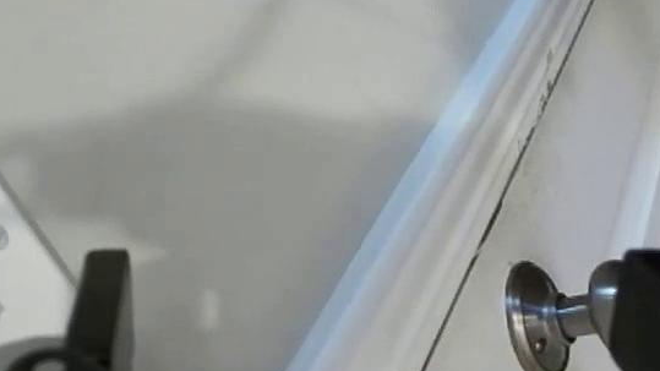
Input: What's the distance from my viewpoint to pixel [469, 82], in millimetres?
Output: Approx. 511 millimetres
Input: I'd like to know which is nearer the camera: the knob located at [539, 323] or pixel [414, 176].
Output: Pixel [414, 176]
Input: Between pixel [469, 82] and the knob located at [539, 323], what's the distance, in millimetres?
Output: Approx. 137 millimetres
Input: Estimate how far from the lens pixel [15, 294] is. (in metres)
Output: Approx. 0.230 metres
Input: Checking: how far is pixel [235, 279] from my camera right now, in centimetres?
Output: Approx. 31.4 centimetres
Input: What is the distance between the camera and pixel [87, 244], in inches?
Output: Approx. 10.4 inches
